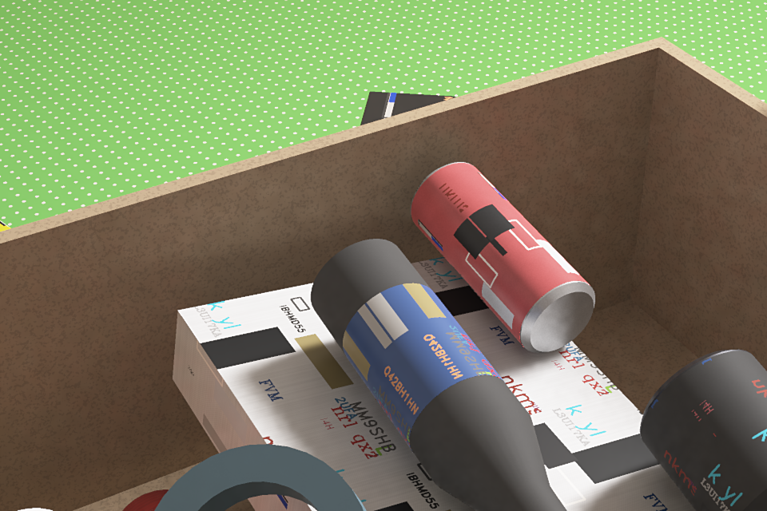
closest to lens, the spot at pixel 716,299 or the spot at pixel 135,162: the spot at pixel 716,299
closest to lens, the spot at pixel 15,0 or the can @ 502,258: the can @ 502,258
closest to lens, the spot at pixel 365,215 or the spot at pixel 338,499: the spot at pixel 338,499
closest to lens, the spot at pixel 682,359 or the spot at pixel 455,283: the spot at pixel 455,283
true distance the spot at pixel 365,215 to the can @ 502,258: 11.7 cm
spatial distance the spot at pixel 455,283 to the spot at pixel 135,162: 222.5 cm
